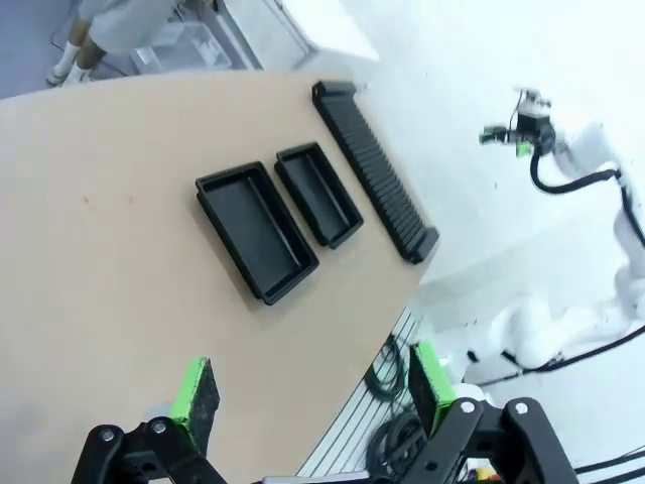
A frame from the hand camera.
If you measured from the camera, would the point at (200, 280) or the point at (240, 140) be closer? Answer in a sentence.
Out of the point at (200, 280) and the point at (240, 140), closest to the camera is the point at (200, 280).
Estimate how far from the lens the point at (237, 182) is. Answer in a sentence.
Along the camera's viewing axis, the point at (237, 182) is 52.8 centimeters out.
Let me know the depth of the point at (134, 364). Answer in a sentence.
Relative to the camera, the point at (134, 364) sits at a depth of 32.8 centimeters.
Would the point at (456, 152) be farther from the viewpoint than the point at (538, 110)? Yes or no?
Yes
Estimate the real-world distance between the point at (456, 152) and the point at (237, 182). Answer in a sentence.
The point at (456, 152) and the point at (237, 182) are 153.7 centimeters apart.
